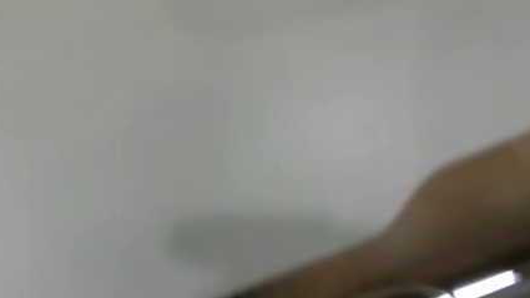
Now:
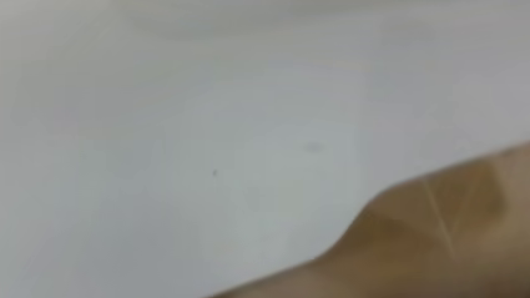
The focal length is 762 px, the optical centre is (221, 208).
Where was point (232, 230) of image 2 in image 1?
[294, 208]
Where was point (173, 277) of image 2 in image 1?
[243, 254]
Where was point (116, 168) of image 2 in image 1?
[184, 157]
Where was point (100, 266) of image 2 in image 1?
[176, 247]
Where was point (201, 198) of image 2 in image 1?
[264, 180]
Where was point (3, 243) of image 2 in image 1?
[88, 231]
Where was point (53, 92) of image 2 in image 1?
[120, 89]
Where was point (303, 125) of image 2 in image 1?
[358, 103]
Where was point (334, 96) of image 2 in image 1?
[387, 73]
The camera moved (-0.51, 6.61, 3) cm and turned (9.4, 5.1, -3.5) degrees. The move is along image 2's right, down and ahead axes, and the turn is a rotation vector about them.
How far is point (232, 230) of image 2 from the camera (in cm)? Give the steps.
Match in image 1: (294, 208)
Lens distortion: small
With the camera's turn undone = (294, 208) rotated by (-9.4, -5.1, 3.5) degrees = (222, 336)
Disparity in y = 336 − 230 = 106 px
Pixels from centre = 336 − 208 = 128 px
Depth = (focal length × move down − pixels from centre × move ahead) ÷ disparity = (762 × 6.61 − 128 × 3) ÷ 106 = (5036.82 − 384) ÷ 106 = 4652.82 ÷ 106 = 43.9 cm
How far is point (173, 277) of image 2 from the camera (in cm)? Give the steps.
Match in image 1: (243, 254)
Lens distortion: small
With the camera's turn undone = (243, 254) rotated by (-9.4, -5.1, 3.5) degrees = (168, 381)
Disparity in y = 381 − 277 = 104 px
Pixels from centre = 381 − 208 = 173 px
Depth = (focal length × move down − pixels from centre × move ahead) ÷ disparity = (762 × 6.61 − 173 × 3) ÷ 104 = (5036.82 − 519) ÷ 104 = 4517.82 ÷ 104 = 43.4 cm
